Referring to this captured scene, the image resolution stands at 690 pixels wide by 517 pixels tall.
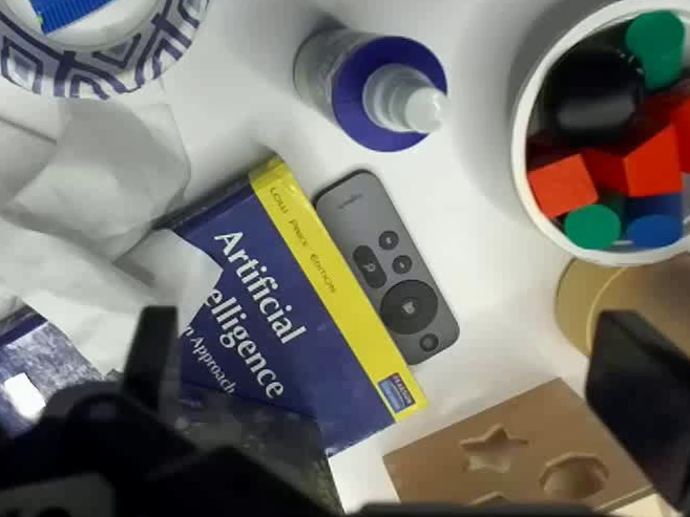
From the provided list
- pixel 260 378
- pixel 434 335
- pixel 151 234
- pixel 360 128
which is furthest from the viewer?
pixel 434 335

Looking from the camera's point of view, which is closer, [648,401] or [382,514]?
[382,514]

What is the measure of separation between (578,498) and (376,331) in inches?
5.90

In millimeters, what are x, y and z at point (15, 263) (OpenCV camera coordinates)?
(-167, 3, 373)

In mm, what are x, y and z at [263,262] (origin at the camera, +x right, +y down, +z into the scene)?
(-49, 2, 455)

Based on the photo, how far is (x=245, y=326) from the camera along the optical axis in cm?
46.6

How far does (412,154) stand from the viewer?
0.50 metres

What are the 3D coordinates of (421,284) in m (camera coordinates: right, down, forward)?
(0.049, 0.017, 0.521)

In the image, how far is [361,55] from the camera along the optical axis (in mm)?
338

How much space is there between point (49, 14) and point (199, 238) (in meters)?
0.15

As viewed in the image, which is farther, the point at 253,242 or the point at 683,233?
the point at 683,233

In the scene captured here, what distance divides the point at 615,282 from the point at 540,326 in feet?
0.21

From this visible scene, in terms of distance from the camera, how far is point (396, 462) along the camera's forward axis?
0.56m

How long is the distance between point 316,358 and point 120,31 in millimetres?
231

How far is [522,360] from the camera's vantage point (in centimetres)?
56.7

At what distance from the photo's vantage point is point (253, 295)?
0.46 m

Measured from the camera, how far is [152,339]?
13.7 cm

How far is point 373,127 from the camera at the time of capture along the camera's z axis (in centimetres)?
34.3

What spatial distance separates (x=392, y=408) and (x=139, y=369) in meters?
0.40

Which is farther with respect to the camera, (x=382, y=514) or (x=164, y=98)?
(x=164, y=98)

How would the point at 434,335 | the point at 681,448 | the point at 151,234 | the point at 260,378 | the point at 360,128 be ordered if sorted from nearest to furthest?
the point at 681,448, the point at 360,128, the point at 151,234, the point at 260,378, the point at 434,335

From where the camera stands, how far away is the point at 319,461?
446 mm

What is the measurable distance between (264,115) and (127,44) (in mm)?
93
